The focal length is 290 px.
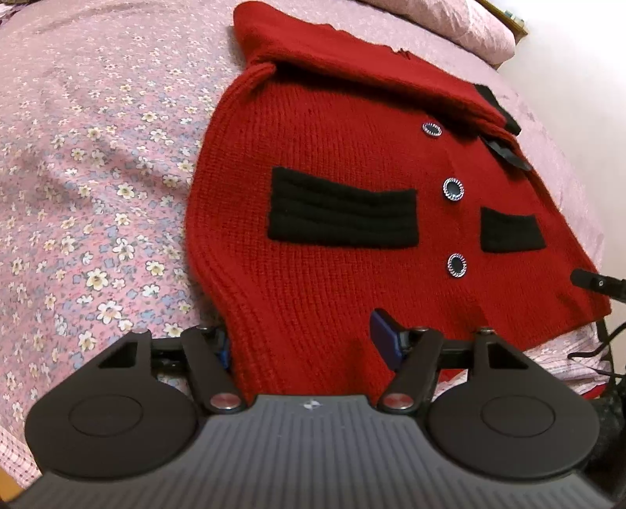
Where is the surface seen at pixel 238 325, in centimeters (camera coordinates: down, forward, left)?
(3.6, 12.8, 3.4)

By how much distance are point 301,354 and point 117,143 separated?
17.3 cm

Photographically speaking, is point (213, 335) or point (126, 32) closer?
point (213, 335)

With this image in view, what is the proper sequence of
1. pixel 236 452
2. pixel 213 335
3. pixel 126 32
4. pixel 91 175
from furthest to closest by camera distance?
pixel 126 32 → pixel 91 175 → pixel 213 335 → pixel 236 452

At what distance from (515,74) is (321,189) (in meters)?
2.320

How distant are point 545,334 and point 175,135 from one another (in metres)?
0.359

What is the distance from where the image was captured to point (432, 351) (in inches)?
3.28

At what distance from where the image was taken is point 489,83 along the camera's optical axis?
565 mm

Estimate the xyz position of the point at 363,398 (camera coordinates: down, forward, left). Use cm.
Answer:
(3.5, 6.1, -1.2)

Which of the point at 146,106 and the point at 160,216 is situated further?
the point at 146,106

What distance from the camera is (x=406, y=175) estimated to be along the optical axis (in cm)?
22.5

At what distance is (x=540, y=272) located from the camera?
9.88 inches

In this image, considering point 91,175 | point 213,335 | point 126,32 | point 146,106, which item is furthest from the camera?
point 126,32

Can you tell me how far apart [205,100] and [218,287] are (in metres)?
0.150

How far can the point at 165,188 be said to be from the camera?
158 mm

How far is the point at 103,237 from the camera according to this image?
0.425 feet

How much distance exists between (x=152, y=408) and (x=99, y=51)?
33.5 centimetres

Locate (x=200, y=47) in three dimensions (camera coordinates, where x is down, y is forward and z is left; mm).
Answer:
(-204, 234, 116)

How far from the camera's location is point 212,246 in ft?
0.495

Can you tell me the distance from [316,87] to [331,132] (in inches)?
2.30

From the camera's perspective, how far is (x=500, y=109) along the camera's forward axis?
0.349 meters

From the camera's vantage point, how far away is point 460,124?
30.3 cm

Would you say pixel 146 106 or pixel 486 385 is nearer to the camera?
pixel 486 385
